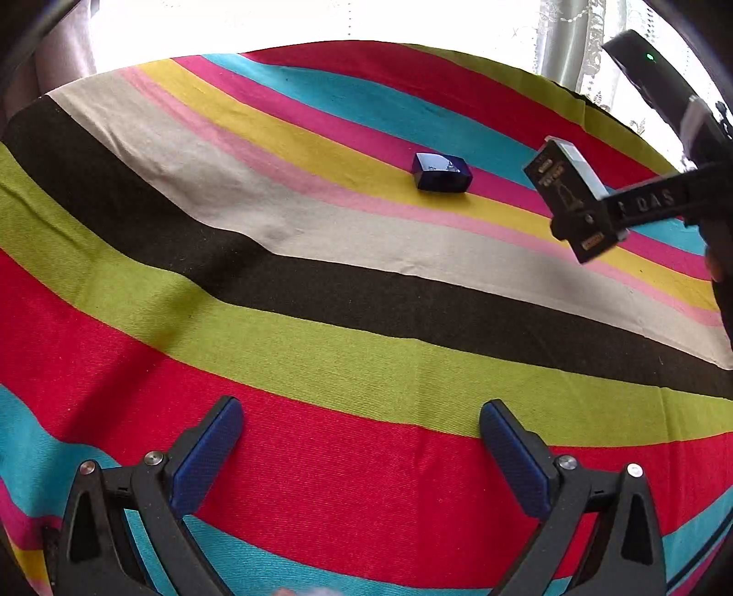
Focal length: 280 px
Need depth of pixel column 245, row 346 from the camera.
About 13.2 cm.
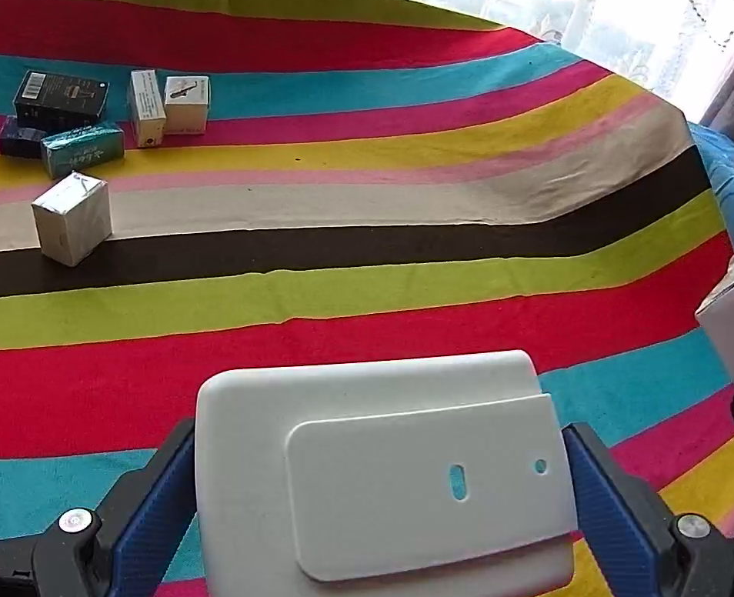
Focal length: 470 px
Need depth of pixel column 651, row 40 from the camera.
About 61.8 cm.
